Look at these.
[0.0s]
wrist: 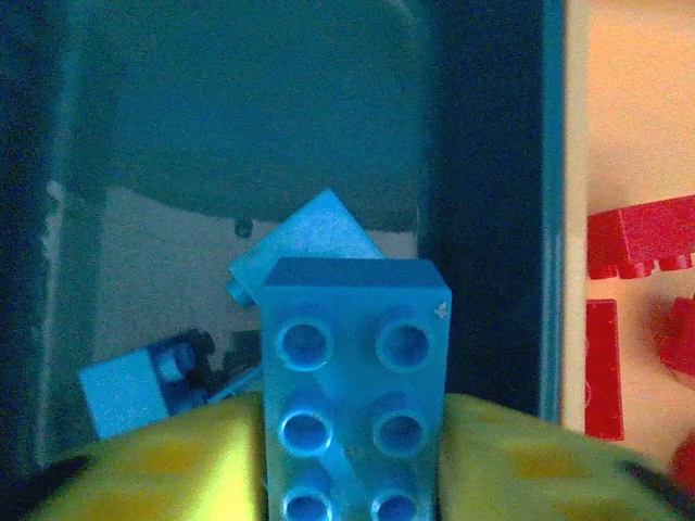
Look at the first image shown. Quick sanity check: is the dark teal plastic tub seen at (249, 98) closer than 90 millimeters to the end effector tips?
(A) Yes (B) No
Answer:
(B) No
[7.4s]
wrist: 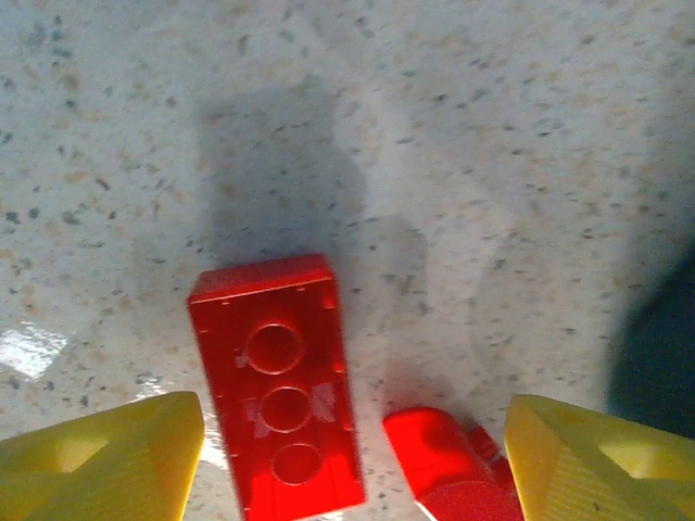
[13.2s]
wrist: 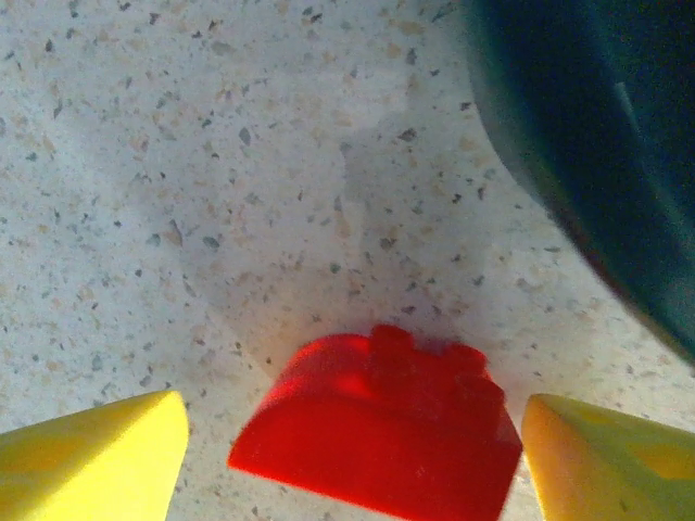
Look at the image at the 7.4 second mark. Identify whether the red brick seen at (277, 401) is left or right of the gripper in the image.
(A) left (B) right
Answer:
(A) left
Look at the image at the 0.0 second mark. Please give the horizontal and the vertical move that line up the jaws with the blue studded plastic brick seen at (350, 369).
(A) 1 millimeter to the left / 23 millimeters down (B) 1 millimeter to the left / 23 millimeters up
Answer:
(B) 1 millimeter to the left / 23 millimeters up
